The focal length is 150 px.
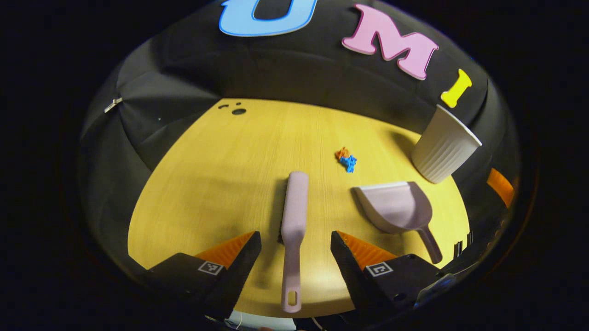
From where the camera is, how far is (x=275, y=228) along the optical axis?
0.235 metres

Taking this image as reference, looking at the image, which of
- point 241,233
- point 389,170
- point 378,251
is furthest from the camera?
point 389,170

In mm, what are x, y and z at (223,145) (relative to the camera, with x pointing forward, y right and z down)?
(352, -185, -69)

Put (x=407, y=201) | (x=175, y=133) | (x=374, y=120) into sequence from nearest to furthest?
1. (x=407, y=201)
2. (x=175, y=133)
3. (x=374, y=120)

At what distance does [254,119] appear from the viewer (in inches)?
17.59

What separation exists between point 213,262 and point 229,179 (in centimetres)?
23.6

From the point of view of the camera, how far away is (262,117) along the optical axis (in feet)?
1.507

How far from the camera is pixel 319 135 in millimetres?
429

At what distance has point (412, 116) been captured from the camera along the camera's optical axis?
477 mm

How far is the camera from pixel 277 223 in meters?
0.242

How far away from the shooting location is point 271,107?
20.38 inches

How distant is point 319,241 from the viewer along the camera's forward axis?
227 mm

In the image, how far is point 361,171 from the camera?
13.85 inches

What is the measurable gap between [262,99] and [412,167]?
0.650 meters

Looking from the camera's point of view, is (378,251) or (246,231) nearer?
(378,251)

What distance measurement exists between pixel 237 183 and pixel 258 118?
0.280m

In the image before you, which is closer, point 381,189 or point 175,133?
point 381,189

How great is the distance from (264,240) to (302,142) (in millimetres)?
292

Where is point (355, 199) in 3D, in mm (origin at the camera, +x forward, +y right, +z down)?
(295, 132, 79)

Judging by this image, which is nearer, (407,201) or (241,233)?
(241,233)

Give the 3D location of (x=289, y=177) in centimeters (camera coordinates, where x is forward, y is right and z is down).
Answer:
(26.0, -0.8, 1.9)

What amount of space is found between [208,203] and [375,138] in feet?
1.808

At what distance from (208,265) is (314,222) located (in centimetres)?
21.5
